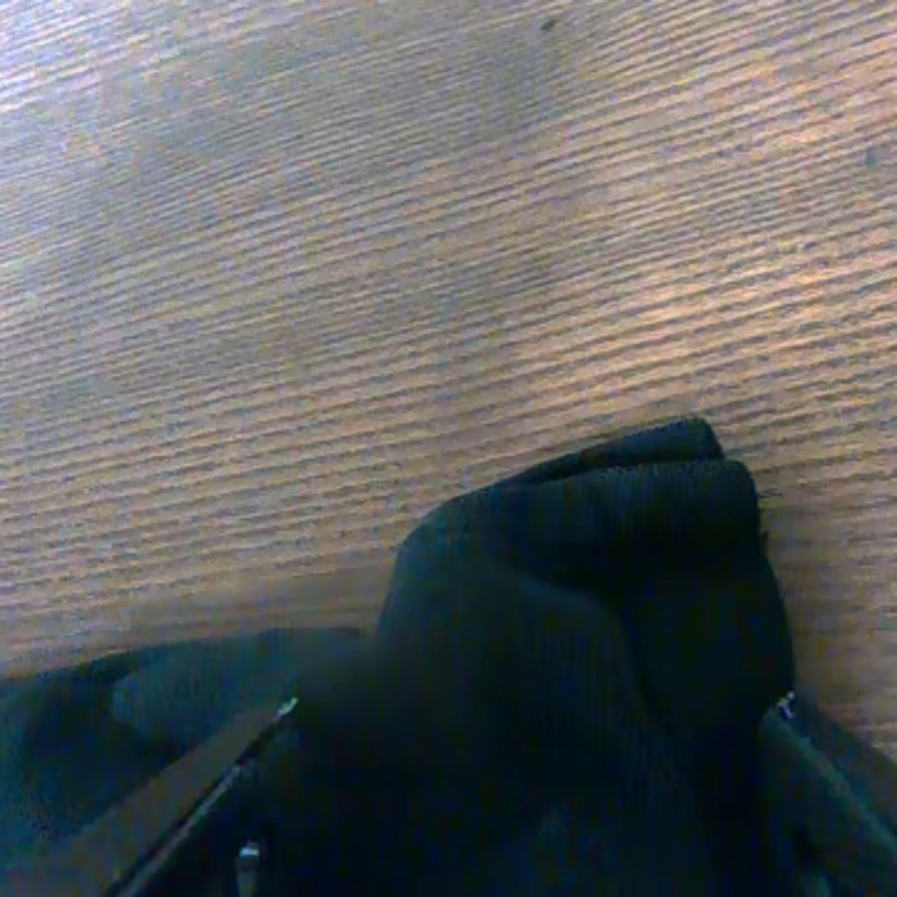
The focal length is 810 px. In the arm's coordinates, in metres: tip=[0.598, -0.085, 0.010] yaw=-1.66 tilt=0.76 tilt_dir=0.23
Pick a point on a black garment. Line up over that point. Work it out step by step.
Black garment: at (546, 746)
Where the gripper would land: (552, 737)
Error right in the picture ≈ -0.001 m
Error up in the picture ≈ -0.001 m
Picture right, in the arm's axes = (cos(yaw), sin(yaw)) = (cos(-1.66), sin(-1.66)) = (-0.089, -0.996)
Picture up, in the arm's axes = (-sin(yaw), cos(yaw)) = (0.996, -0.089)
Move = error right × picture right + error up × picture up = -0.001 × (-0.089, -0.996) + (-0.001) × (0.996, -0.089) = (-0.001, 0.001) m
Target = tip + move = (0.598, -0.085) + (-0.001, 0.001) = (0.597, -0.084) m
Length of the move = √((-0.001)² + 0.001²) = 0.001 m
Lined up before moving (within 0.02 m)? 0.001 < 0.02, so yes
